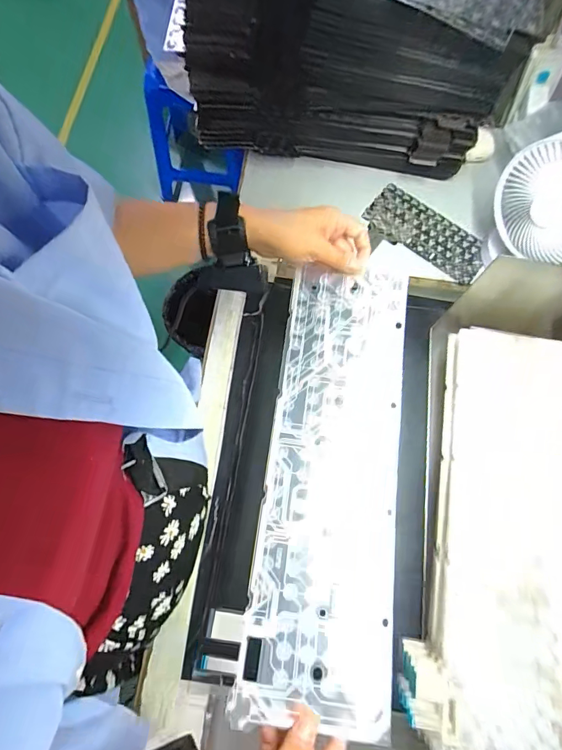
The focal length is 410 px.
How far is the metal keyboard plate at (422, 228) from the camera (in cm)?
60.5
